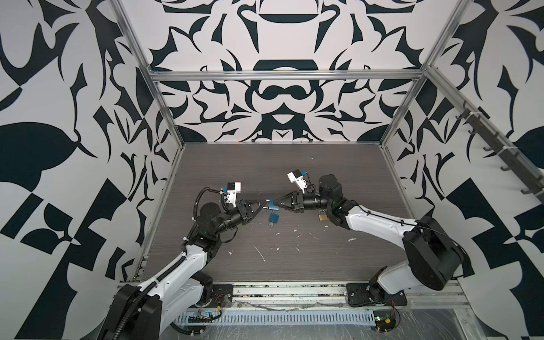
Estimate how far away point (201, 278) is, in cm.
68.5
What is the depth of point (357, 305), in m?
0.735
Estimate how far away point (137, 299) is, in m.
0.409
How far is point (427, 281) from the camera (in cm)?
46.1
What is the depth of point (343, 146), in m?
1.262
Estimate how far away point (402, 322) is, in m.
0.712
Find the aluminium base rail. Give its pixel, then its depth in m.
(246, 296), 0.766 m
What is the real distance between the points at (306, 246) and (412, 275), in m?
0.437
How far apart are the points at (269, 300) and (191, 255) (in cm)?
36.1
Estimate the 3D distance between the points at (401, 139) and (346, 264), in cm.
72.8
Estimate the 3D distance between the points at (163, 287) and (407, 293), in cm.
80.5
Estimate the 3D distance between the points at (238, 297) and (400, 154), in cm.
102.9
